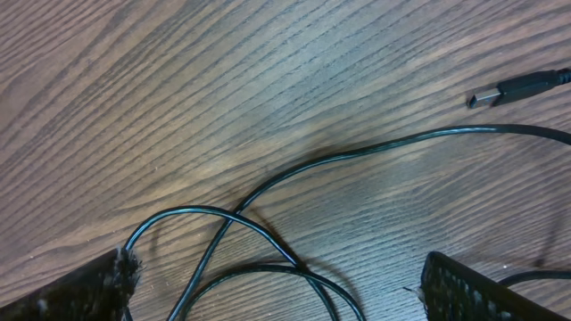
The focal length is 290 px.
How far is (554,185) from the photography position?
17.1 centimetres

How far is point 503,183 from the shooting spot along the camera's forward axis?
0.174 metres

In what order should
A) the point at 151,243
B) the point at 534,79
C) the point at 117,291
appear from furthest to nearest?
the point at 151,243
the point at 534,79
the point at 117,291

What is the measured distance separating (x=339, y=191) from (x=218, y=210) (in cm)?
8.4

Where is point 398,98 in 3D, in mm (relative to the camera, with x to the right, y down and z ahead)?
(71, -37, 176)

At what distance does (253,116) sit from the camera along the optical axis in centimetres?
19.0

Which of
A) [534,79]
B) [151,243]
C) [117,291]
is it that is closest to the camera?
[117,291]

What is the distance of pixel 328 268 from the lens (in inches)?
7.75

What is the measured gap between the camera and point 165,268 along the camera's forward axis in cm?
21.5

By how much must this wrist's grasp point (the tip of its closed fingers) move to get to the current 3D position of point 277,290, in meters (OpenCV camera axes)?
(-0.004, 0.058, 0.109)

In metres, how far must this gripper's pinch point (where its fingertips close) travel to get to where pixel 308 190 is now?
0.099

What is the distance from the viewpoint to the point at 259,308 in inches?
8.19

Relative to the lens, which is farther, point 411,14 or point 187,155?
point 187,155

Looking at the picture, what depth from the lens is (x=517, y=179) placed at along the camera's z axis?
0.567ft

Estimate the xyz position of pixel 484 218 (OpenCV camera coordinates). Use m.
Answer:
(0.125, 0.037, 0.179)

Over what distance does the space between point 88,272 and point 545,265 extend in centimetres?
23.9

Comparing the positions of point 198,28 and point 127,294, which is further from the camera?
point 198,28

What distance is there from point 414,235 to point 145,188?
187mm

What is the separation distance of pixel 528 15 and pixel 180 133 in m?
0.221

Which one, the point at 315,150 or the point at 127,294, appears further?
the point at 315,150

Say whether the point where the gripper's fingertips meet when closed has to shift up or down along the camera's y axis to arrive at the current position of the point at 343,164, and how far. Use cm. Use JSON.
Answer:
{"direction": "up", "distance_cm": 3.1}

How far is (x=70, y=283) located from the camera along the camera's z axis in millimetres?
68

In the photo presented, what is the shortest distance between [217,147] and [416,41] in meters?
0.141

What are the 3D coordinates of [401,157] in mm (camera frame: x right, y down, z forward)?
(74, -1, 181)

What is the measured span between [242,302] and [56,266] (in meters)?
0.153

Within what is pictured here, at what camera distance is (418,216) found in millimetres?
184

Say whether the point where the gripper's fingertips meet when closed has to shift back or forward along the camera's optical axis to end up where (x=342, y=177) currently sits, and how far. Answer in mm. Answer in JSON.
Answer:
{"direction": "forward", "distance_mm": 93}
